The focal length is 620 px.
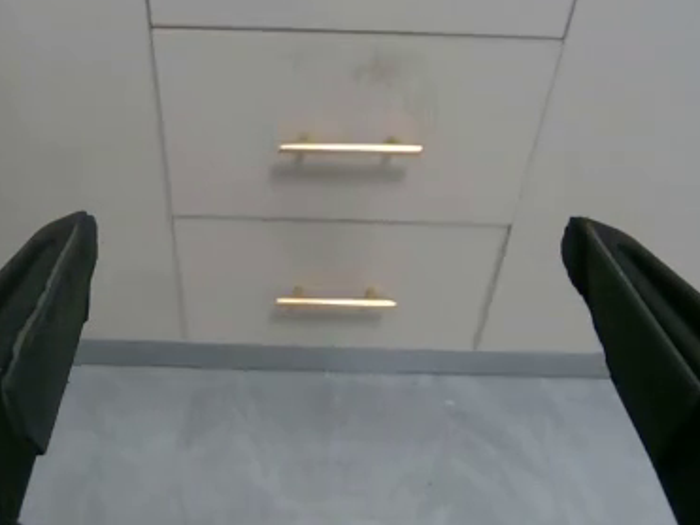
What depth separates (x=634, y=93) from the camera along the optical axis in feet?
2.216

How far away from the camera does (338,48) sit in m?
0.615

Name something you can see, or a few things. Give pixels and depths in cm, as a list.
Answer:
- drawers (348,148): 66.7 cm

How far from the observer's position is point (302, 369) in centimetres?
96.6

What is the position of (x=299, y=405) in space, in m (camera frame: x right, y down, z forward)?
(-0.077, 0.210, 0.918)

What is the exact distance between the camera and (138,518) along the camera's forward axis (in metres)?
0.761

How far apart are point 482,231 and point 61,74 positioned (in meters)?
0.504

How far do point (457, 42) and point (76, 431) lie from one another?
27.67 inches

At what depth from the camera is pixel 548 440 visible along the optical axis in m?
0.932

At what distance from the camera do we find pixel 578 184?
29.07 inches

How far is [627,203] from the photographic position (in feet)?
2.505

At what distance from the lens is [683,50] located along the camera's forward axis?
2.136 feet

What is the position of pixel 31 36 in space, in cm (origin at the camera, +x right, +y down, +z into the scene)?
(-31.6, -22.4, 58.4)

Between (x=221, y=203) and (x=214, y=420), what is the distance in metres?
0.342

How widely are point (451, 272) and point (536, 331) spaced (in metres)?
0.169

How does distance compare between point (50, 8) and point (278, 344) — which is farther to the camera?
point (278, 344)

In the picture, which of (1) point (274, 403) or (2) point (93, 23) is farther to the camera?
(1) point (274, 403)
